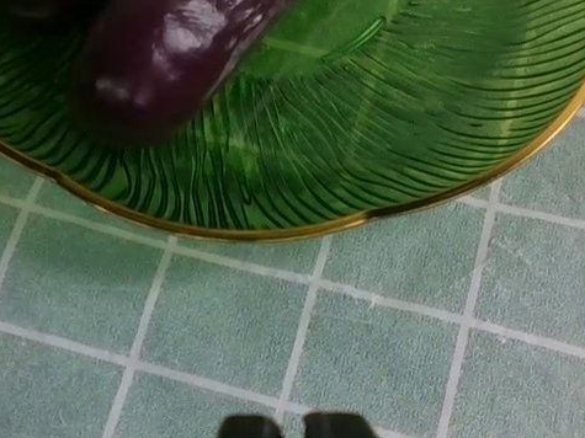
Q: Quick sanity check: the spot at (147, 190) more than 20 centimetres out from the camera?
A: Yes
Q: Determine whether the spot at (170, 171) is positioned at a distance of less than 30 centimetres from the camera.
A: No
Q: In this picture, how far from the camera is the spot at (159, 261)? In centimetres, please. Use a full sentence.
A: The spot at (159, 261) lies at roughly 35.1 centimetres from the camera.
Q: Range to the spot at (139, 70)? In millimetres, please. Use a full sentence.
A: The distance from the camera to the spot at (139, 70) is 329 millimetres.
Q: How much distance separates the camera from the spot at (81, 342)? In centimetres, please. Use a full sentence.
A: Relative to the camera, the spot at (81, 342) sits at a depth of 34.1 centimetres.
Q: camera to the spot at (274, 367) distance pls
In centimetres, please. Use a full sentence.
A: The range from the camera to the spot at (274, 367) is 33.8 centimetres.
